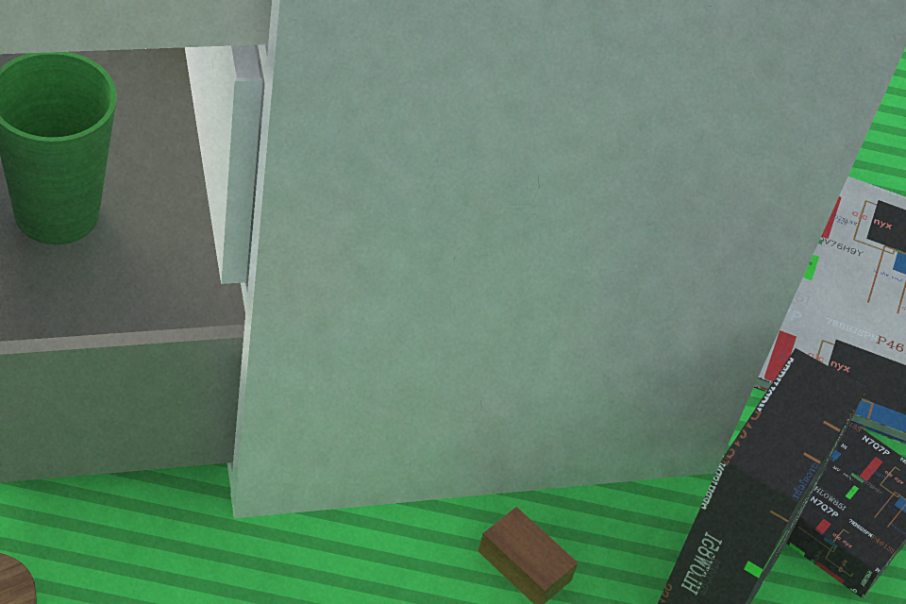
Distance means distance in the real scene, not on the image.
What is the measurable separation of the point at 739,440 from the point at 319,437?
0.221 m

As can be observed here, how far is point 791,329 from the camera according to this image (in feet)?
3.745

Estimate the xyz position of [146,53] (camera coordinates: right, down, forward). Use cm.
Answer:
(-19.7, -16.0, 120.1)

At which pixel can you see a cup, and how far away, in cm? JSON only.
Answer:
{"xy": [56, 166], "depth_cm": 102.9}

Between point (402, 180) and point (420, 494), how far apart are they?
0.872 feet

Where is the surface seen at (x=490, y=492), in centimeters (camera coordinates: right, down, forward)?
(2.1, 10.7, 104.6)

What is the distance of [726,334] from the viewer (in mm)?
968

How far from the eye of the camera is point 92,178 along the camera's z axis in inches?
41.58

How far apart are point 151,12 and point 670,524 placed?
18.00 inches

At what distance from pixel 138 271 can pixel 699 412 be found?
33.5 cm

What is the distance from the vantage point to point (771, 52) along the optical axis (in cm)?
80.3

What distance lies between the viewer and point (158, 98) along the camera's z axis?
3.863 feet

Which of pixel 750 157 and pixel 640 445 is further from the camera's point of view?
pixel 640 445

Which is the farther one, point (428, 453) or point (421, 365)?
point (428, 453)

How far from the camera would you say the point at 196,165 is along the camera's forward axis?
45.14 inches

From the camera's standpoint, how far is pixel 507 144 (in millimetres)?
817

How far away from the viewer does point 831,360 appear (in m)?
1.130

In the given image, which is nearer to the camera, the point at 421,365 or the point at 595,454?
the point at 421,365
